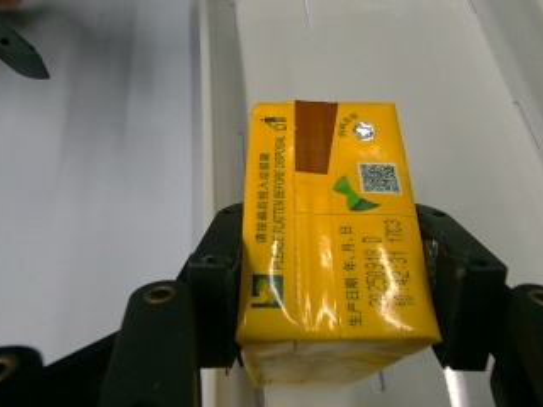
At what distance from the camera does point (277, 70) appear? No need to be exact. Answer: I'd estimate 25 cm.
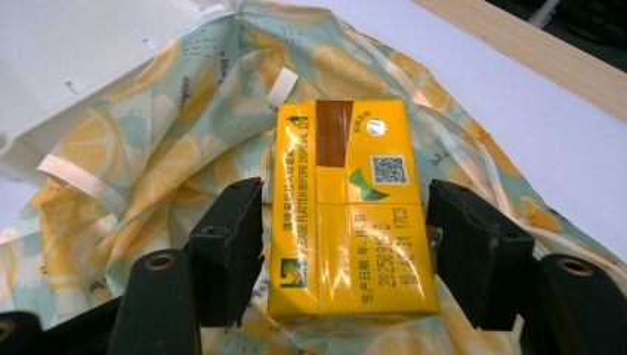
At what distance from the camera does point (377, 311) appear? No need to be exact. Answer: I'd estimate 8 cm.
